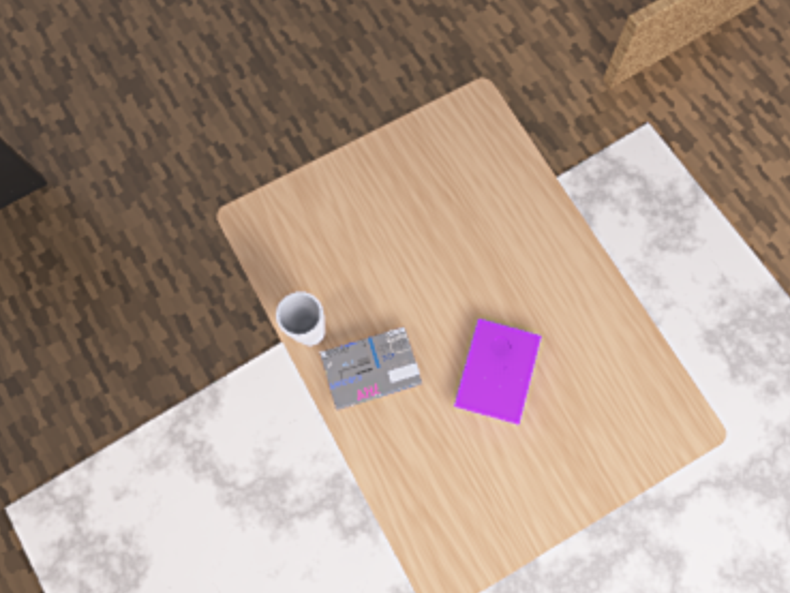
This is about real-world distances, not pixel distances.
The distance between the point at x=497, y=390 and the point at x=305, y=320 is 269 millimetres.
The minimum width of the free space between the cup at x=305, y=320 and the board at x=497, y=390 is 187 millimetres.
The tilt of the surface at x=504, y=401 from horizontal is 0 degrees.
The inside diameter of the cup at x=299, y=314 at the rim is 51 millimetres.
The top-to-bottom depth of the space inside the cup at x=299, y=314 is 76 millimetres.
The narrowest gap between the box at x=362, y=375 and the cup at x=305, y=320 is 14 millimetres.
